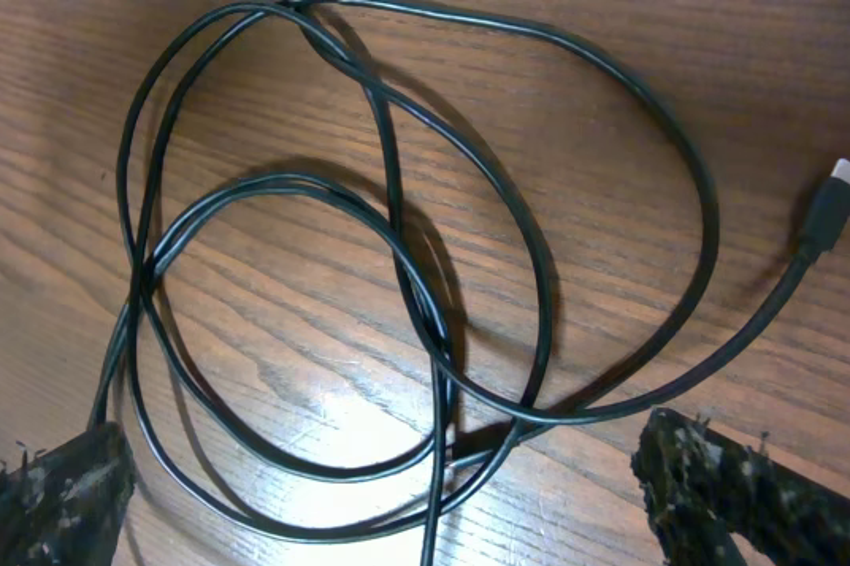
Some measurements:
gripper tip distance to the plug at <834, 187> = 7 inches
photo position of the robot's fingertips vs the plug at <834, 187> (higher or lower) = lower
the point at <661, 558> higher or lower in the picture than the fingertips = lower
